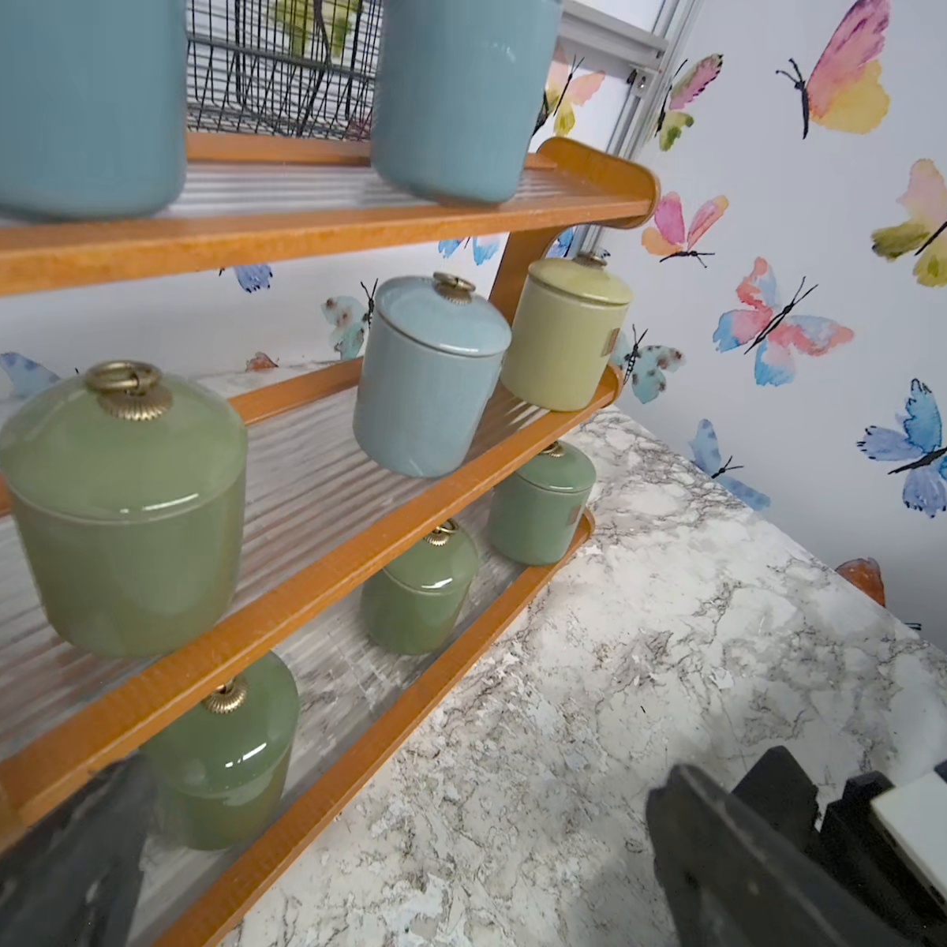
grip width for the blue canister seen at (x=439, y=337) (cm) = 7.4
est. distance the green canister seen at (x=124, y=451) to the blue canister seen at (x=439, y=337) (cm) = 16.4
